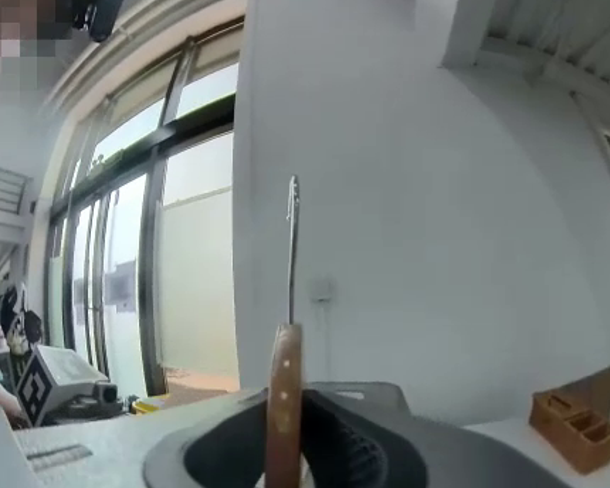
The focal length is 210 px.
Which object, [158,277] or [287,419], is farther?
[158,277]

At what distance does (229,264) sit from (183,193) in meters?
0.77

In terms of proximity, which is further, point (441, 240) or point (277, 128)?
point (277, 128)

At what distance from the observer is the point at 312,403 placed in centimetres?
7.7

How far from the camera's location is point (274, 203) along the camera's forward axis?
926 millimetres

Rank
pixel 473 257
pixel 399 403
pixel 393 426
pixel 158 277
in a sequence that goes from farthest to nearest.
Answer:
pixel 158 277, pixel 473 257, pixel 399 403, pixel 393 426

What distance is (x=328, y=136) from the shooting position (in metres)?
0.95

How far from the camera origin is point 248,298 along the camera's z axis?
33.43 inches

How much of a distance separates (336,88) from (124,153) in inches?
82.67

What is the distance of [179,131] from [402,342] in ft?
7.03

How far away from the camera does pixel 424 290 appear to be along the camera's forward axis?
723 mm

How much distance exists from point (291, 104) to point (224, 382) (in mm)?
1653

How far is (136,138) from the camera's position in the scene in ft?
6.05

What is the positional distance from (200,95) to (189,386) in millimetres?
2556

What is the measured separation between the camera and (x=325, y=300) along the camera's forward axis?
786 millimetres

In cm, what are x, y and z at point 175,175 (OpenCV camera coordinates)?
(-108.1, -61.8, 164.0)

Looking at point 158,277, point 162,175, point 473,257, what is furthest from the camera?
point 162,175

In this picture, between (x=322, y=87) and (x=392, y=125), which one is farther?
(x=322, y=87)

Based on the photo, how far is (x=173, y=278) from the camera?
4.515 ft

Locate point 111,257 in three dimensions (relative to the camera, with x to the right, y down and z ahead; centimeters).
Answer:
(-181.2, 5.5, 158.1)

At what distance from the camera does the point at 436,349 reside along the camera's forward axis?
657 millimetres

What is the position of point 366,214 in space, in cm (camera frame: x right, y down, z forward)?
(24.0, -11.6, 83.4)

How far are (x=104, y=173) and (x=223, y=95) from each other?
152.2 centimetres
